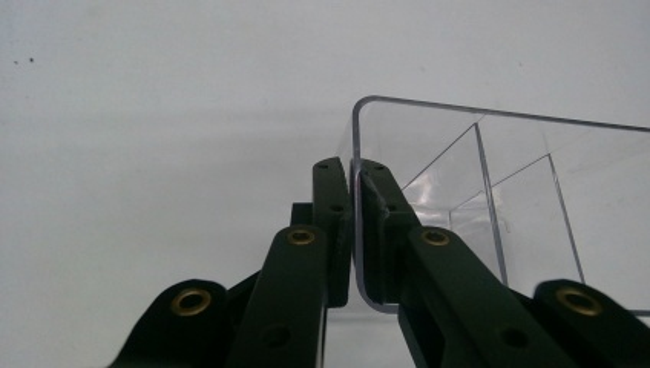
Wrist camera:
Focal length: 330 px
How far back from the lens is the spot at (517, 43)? 28.2 cm
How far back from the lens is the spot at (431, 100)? 24.5 cm
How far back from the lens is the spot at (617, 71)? 29.5 cm
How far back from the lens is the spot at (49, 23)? 20.7 cm
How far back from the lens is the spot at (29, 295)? 16.1 cm
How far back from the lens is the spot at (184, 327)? 5.5 cm
